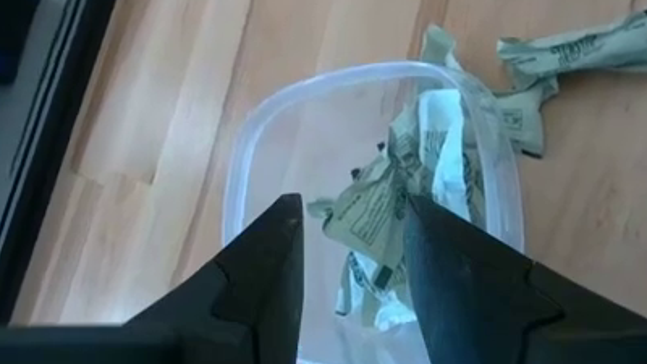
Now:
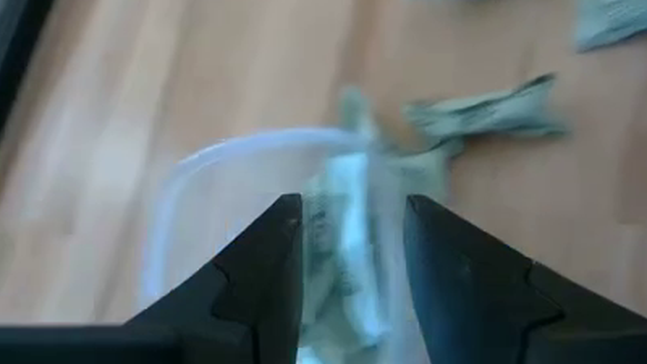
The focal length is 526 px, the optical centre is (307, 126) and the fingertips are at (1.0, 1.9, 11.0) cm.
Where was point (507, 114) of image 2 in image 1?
[615, 49]
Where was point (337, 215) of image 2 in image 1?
[428, 154]
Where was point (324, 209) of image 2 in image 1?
[413, 149]
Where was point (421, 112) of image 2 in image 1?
[516, 49]
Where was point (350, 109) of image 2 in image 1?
[435, 49]
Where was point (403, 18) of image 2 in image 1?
out of view
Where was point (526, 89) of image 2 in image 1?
[638, 21]
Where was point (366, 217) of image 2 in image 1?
[462, 154]
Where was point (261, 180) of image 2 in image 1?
[346, 118]
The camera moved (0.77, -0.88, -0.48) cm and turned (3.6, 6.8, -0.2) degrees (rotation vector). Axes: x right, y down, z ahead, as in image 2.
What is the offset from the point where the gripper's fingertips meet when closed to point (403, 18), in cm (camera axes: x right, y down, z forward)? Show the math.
Same point in image 1: out of view, so can't triangulate
Estimated depth: about 21.2 cm
Right of the camera = (x - centre x) * depth / focal length = (403 - 307) * 21.2 / 526 = 3.9 cm
Down from the camera = (y - centre y) * depth / focal length = (18 - 126) * 21.2 / 526 = -4.4 cm
Offset = (right, down, depth) - fingertips = (3.9, -4.4, 21.2) - (1.0, 1.9, 11.0) = (2.9, -6.3, 10.2) cm
Between the fingers? no
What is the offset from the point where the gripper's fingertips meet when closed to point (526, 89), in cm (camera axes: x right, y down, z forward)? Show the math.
Same point in image 1: (638, 21)
Lens distortion: small, but the shift is too small to rely on once the turn is undone
Estimated depth: about 17.1 cm
Right of the camera = (x - centre x) * depth / focal length = (526 - 307) * 17.1 / 526 = 7.1 cm
Down from the camera = (y - centre y) * depth / focal length = (89 - 126) * 17.1 / 526 = -1.2 cm
Offset = (right, down, depth) - fingertips = (7.1, -1.2, 17.1) - (1.0, 1.9, 11.0) = (6.1, -3.1, 6.1) cm
Between the fingers? no
